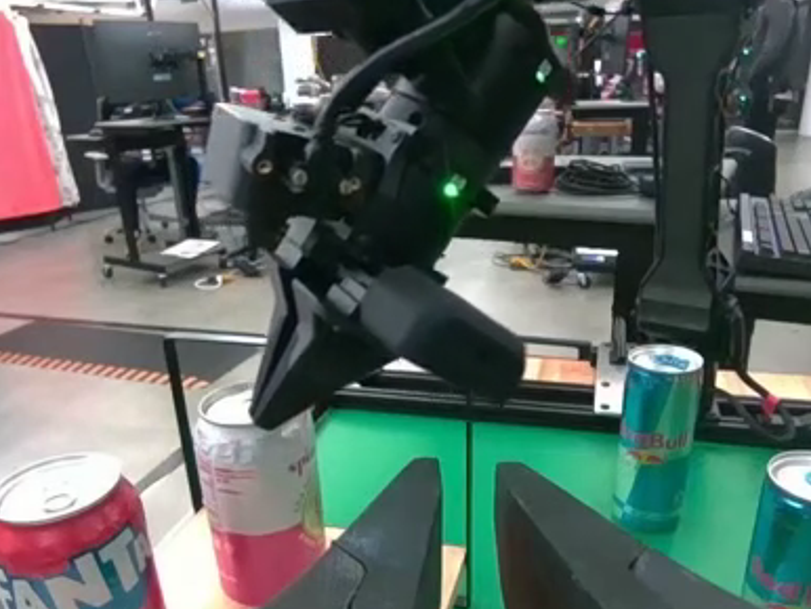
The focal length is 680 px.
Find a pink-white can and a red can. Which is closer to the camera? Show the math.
Pink-white can: pixel (257, 465), depth ≈ 36.4 cm
Red can: pixel (66, 532), depth ≈ 27.8 cm
Depths: 27.8 < 36.4
Answer: red can
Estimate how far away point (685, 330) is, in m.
0.588
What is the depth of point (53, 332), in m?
3.417
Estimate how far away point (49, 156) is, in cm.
520.3
